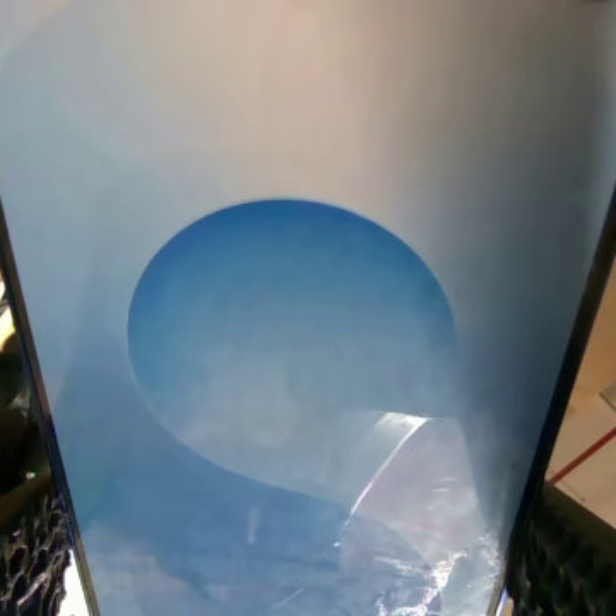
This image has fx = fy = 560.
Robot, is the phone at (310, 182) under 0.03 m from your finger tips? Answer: No
